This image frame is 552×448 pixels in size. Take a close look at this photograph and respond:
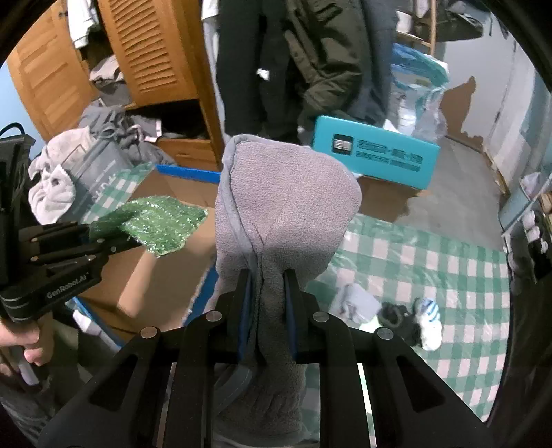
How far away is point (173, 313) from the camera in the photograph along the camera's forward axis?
1.054 feet

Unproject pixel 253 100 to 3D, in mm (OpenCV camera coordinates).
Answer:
(-39, -346, 532)

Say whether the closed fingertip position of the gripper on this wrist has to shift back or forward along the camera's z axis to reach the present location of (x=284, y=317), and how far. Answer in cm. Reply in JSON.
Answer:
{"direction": "back", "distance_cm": 1.9}

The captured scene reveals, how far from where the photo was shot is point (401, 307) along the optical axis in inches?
10.35

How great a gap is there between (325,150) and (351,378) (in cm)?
52.9

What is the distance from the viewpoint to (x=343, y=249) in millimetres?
356

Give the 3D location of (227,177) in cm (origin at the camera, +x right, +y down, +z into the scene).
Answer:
(-2.6, -2.9, 13.5)

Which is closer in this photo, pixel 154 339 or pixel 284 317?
pixel 154 339

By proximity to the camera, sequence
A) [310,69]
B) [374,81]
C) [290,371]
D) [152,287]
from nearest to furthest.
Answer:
[290,371], [152,287], [374,81], [310,69]

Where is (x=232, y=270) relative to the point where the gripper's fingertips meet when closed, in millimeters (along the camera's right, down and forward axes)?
(-23, -7, 0)

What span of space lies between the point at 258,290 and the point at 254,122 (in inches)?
22.71

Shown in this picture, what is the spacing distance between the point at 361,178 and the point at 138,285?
0.594 meters

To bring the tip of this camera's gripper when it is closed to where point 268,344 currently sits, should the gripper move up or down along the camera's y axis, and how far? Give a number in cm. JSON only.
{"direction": "down", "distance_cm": 3.4}

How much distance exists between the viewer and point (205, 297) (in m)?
0.240

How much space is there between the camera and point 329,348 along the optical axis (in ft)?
0.200

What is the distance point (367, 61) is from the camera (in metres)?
0.347

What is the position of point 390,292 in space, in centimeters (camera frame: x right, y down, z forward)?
(21.2, 12.0, 30.9)

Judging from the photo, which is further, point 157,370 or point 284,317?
point 284,317

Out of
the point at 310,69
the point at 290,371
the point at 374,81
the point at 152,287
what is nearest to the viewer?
the point at 290,371

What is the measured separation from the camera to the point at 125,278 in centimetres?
35.1

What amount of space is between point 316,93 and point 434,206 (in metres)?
0.822

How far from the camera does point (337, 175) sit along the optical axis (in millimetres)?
132

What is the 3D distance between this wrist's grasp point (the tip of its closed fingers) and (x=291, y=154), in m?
0.084

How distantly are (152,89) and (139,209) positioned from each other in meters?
0.805

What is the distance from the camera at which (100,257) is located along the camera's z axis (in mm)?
117

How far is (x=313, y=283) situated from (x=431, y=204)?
879 mm

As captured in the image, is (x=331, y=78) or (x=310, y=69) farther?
(x=310, y=69)
